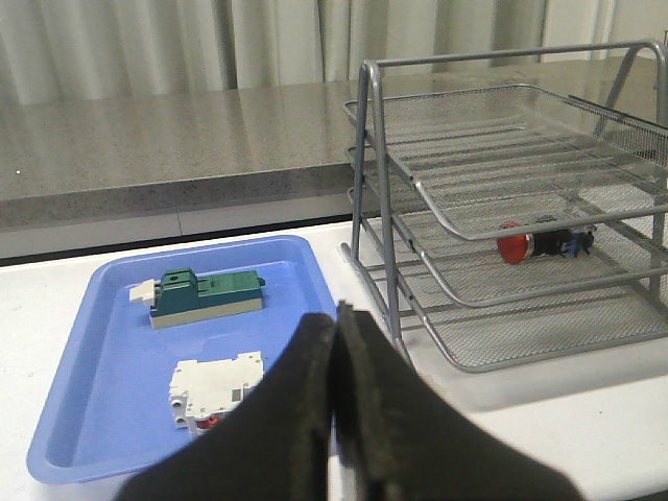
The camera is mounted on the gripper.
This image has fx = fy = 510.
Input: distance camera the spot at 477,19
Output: 1.214m
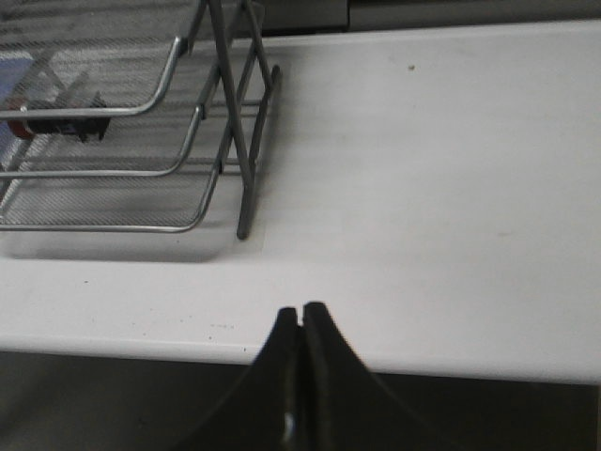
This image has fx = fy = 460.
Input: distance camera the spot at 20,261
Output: 0.460m
